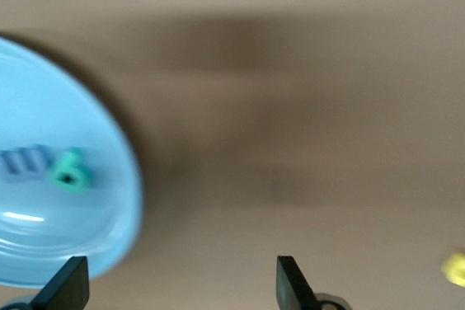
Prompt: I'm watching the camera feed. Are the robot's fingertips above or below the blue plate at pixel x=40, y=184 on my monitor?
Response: below

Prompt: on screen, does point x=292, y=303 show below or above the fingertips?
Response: below

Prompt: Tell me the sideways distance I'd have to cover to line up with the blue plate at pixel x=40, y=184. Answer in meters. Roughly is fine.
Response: 0.11 m left

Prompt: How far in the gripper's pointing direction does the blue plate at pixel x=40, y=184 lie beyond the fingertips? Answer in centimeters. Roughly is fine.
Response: 7 cm

